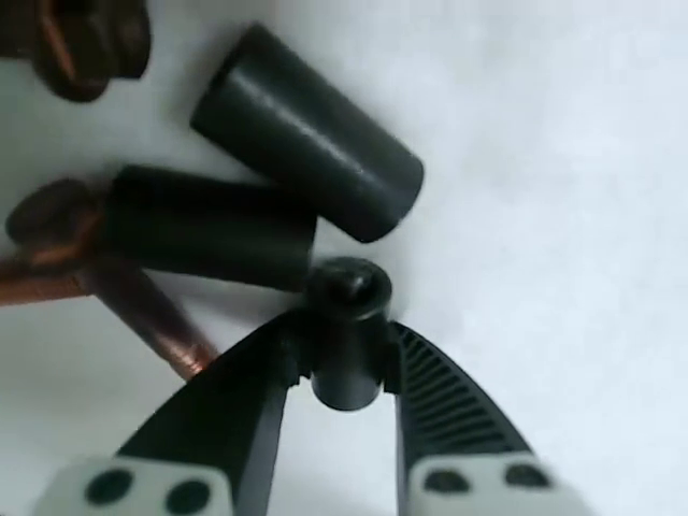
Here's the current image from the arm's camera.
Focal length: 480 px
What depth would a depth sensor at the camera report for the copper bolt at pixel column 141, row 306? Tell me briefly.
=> Estimated at 9.9cm.
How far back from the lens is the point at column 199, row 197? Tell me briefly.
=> Maybe 8.2cm.
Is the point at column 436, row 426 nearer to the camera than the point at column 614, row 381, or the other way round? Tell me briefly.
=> The point at column 436, row 426 is closest.
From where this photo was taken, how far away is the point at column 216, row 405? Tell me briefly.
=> 9.2cm, roughly.
